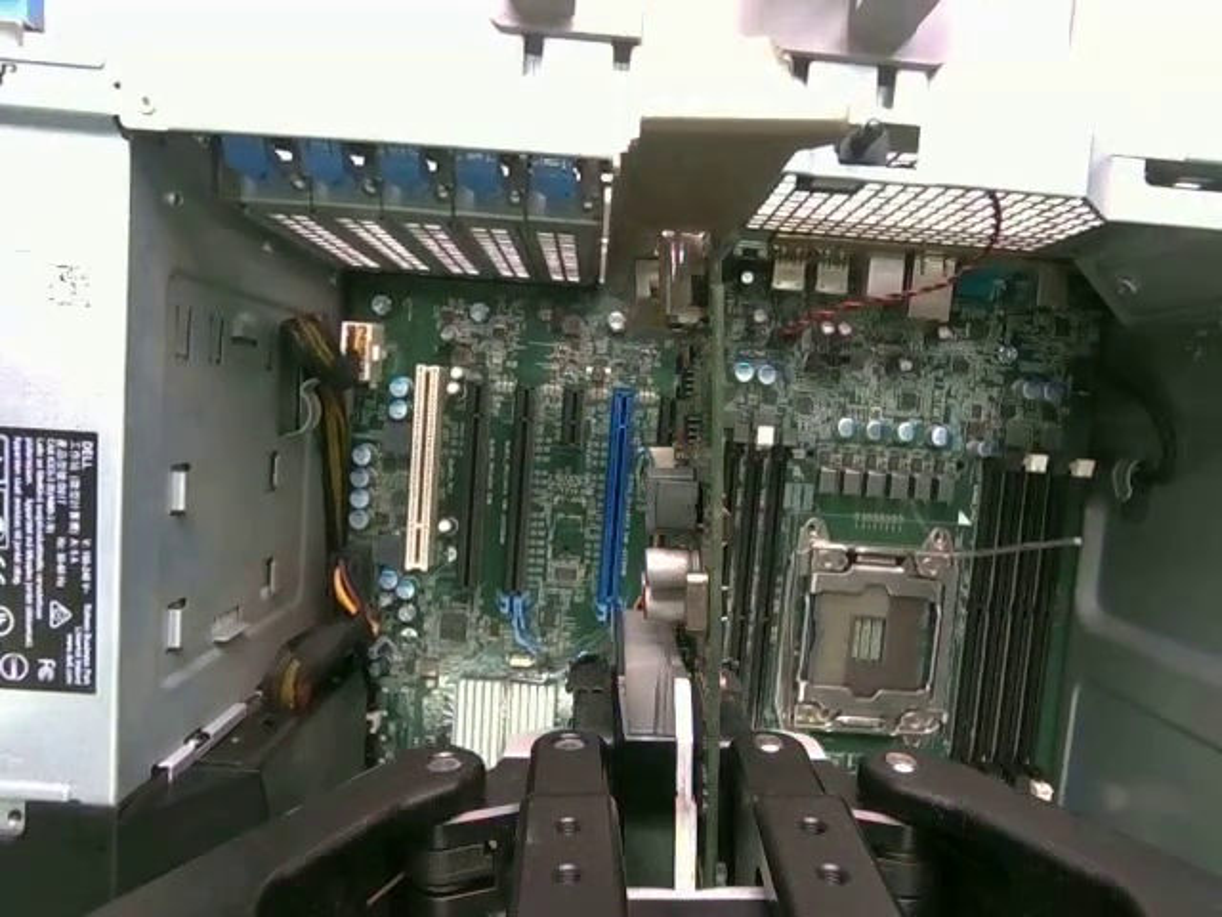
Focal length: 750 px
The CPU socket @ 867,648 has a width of 7.4 cm.
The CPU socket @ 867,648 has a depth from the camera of 33.1 cm.
